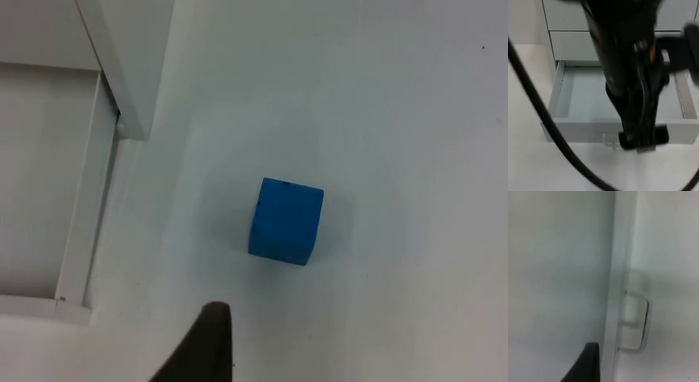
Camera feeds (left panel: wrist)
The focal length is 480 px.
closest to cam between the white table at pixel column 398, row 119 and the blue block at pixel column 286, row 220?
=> The blue block, it seems.
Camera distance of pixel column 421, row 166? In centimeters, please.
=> I'd say 45.6 cm.
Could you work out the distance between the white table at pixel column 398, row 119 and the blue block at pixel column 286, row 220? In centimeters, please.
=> Somewhere around 18.6 cm.
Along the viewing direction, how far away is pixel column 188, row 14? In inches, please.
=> The camera is 20.8 in from pixel column 188, row 14.
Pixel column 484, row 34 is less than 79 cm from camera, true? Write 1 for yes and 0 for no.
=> 1
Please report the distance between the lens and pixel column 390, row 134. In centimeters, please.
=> Somewhere near 47.1 cm.
